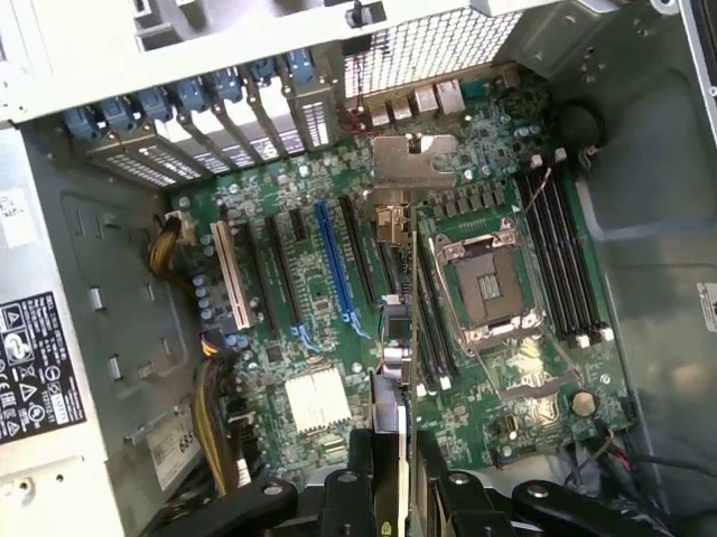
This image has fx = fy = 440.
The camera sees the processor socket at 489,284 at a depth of 36 cm.
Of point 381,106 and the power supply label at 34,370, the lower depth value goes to the power supply label at 34,370.
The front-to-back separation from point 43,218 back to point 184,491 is 7 cm.
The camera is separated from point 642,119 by 27 cm.
